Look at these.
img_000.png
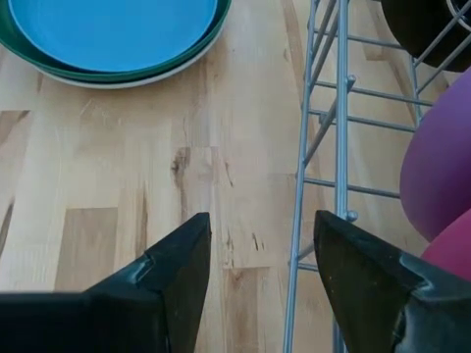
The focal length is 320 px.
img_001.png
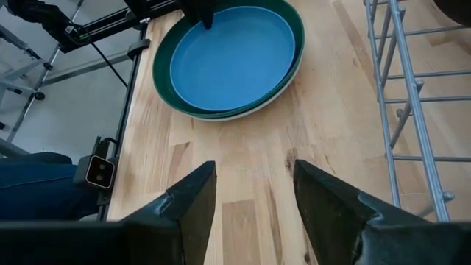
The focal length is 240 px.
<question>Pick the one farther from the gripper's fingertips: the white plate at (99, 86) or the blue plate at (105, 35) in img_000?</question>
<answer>The blue plate.</answer>
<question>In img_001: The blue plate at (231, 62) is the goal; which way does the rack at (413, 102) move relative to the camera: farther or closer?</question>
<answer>Farther.</answer>
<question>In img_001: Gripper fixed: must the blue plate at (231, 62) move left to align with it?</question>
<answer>Nope.</answer>
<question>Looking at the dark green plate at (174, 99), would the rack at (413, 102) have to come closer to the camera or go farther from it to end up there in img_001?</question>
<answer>Farther.</answer>
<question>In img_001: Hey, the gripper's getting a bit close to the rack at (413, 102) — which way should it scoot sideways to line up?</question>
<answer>Right.</answer>
